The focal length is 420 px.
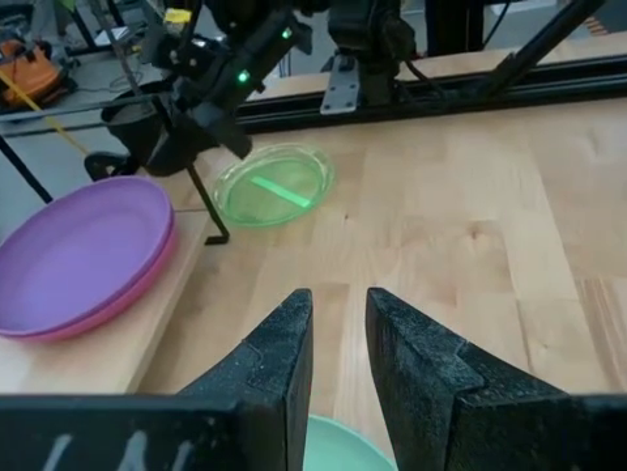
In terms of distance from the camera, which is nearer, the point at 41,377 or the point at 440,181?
the point at 41,377

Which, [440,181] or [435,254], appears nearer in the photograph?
[435,254]

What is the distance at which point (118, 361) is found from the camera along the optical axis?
32.8 centimetres

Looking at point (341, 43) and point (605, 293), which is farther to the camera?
point (341, 43)

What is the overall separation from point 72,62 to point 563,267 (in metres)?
4.906

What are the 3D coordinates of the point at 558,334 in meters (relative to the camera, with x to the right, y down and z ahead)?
(0.184, 0.074, 0.322)

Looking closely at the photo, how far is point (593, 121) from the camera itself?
49.6cm

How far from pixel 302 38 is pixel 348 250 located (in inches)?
8.46

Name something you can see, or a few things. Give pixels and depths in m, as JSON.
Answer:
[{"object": "purple plate", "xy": [77, 255], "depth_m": 0.409}, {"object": "teal plate", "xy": [340, 446], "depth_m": 0.273}]

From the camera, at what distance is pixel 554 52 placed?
0.615 meters

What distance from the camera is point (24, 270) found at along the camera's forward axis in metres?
0.401

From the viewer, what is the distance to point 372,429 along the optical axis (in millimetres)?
298

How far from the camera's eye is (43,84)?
3.380m

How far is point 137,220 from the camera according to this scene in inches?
16.25

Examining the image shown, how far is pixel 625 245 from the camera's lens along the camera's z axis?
0.367m

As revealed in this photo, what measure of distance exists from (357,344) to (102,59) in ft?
15.236

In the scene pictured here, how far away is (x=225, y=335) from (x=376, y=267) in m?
0.154

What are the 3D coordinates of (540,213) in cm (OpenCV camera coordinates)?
(21.8, -2.1, 41.2)
